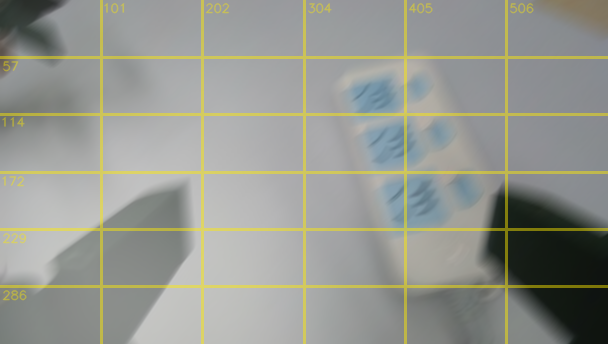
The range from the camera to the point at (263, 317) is 20.2 cm.
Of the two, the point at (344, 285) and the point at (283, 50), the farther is the point at (283, 50).
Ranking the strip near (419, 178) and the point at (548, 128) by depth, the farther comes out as the point at (548, 128).
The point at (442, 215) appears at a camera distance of 18.2 cm.
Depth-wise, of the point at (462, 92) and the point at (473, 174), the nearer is the point at (473, 174).
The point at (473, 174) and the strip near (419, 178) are 3.3 cm apart.
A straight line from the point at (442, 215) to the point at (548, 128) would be 12.0 cm long.
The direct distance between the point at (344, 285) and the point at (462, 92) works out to 17.8 cm.
